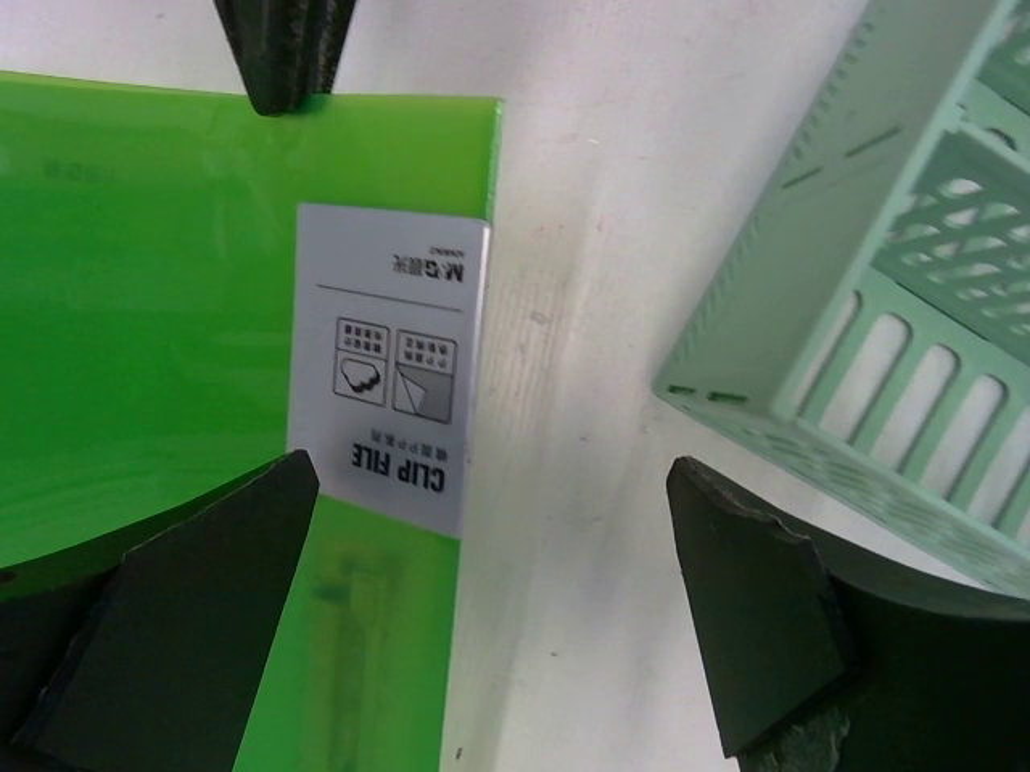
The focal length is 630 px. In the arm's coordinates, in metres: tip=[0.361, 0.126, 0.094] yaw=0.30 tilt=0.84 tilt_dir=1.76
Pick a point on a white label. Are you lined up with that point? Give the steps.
White label: pixel (388, 301)
Where the gripper would land if it went straight down: (471, 428)
Error right in the image ≈ -0.022 m
Error up in the image ≈ 0.038 m
Image right, in the arm's axes = (cos(yaw), sin(yaw)) = (cos(0.30), sin(0.30)) = (0.955, 0.296)
Image up, in the arm's axes = (-sin(yaw), cos(yaw)) = (-0.296, 0.955)
Move = error right × image right + error up × image up = -0.022 × (0.955, 0.296) + 0.038 × (-0.296, 0.955) = (-0.032, 0.030) m
Target = tip + move = (0.361, 0.126) + (-0.032, 0.030) = (0.329, 0.156) m
Distance to move = √((-0.032)² + 0.030²) = 0.044 m
Lined up (within 0.02 m)? 0.044 ≥ 0.02, so no
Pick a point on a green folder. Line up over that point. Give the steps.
Green folder: pixel (152, 200)
Where the gripper would land if it went straight down: (471, 428)
Error right in the image ≈ -0.084 m
Error up in the image ≈ 0.065 m
Image right, in the arm's axes = (cos(yaw), sin(yaw)) = (cos(0.30), sin(0.30)) = (0.955, 0.296)
Image up, in the arm's axes = (-sin(yaw), cos(yaw)) = (-0.296, 0.955)
Move = error right × image right + error up × image up = -0.084 × (0.955, 0.296) + 0.065 × (-0.296, 0.955) = (-0.099, 0.037) m
Target = tip + move = (0.361, 0.126) + (-0.099, 0.037) = (0.262, 0.163) m
Distance to move = √((-0.099)² + 0.037²) = 0.106 m
Lined up already (within 0.02 m)? 0.106 ≥ 0.02, so no
